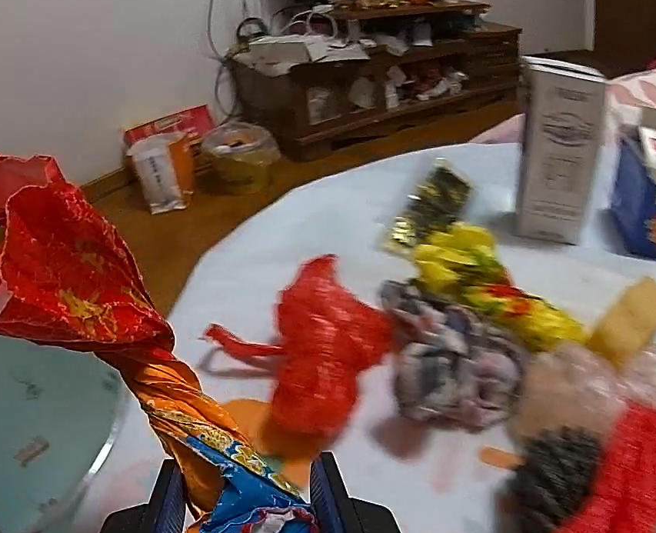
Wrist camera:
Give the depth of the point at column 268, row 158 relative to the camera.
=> 165.0 cm
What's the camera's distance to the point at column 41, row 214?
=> 9.3 cm
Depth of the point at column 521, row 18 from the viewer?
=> 285.1 cm
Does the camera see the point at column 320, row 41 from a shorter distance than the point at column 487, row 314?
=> no
